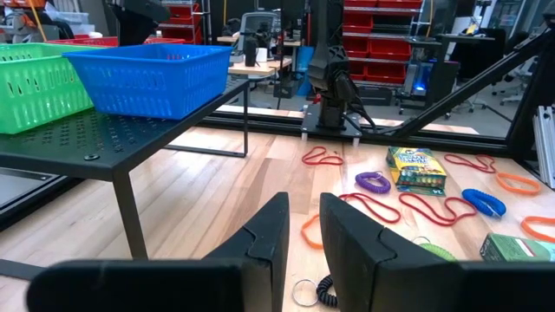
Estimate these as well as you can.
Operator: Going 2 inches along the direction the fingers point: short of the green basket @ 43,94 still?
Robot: Yes
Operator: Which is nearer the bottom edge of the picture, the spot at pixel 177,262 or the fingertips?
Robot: The spot at pixel 177,262
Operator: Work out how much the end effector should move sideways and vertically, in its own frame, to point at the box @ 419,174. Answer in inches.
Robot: 8.0 inches right, 4.5 inches down
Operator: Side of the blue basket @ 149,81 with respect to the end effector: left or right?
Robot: Left
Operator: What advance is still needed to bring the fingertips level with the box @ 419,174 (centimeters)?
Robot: 30.0 centimeters
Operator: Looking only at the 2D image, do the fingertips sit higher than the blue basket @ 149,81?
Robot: No
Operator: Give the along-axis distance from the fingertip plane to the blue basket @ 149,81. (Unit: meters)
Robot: 0.155 meters
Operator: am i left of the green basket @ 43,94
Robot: No
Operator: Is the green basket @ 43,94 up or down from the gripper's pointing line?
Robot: Up
